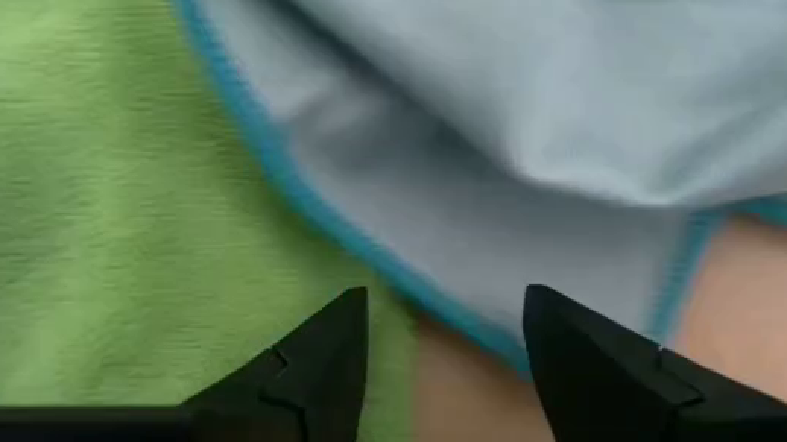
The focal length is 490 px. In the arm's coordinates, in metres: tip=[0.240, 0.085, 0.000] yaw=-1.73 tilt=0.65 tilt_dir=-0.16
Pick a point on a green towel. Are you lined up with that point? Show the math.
Green towel: pixel (76, 205)
Spot straight below the gripper: (441, 310)
Gap right in the picture ≈ -0.078 m
Gap up in the picture ≈ 0.019 m
Picture right, in the arm's axes = (cos(yaw), sin(yaw)) = (cos(-1.73), sin(-1.73)) = (-0.159, -0.987)
Picture up, in the arm's axes = (-sin(yaw), cos(yaw)) = (0.987, -0.159)
Move = gap right * picture right + gap up * picture up = -0.078 * (-0.159, -0.987) + 0.019 * (0.987, -0.159) = (0.031, 0.074) m
New position = tip + move = (0.240, 0.085) + (0.031, 0.074) = (0.271, 0.159) m
Length of the move = sqrt(0.031^2 + 0.074^2) = 0.080 m
Lined up (within 0.02 m)? 0.080 >= 0.02, so no
